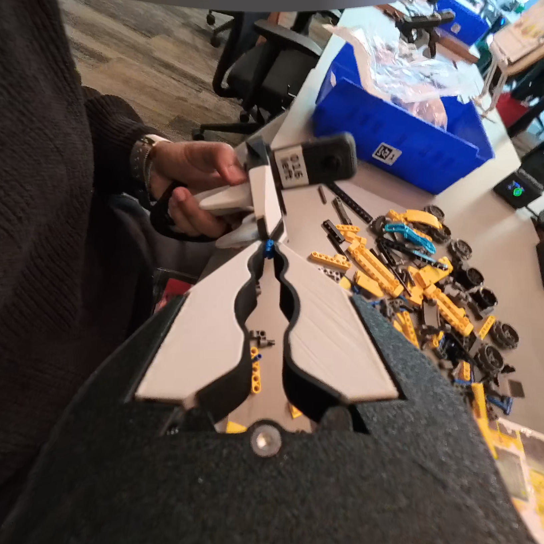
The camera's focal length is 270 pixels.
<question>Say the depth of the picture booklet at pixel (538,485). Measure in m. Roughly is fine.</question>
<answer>approx. 0.29 m</answer>
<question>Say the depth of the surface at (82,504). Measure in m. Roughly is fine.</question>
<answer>approx. 0.04 m</answer>
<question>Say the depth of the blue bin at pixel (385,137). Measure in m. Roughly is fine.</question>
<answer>approx. 0.44 m</answer>
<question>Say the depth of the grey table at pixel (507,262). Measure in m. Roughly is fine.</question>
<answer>approx. 0.48 m</answer>
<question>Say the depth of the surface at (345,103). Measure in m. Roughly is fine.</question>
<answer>approx. 0.42 m</answer>
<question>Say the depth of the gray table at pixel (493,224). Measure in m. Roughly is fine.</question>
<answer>approx. 0.54 m</answer>
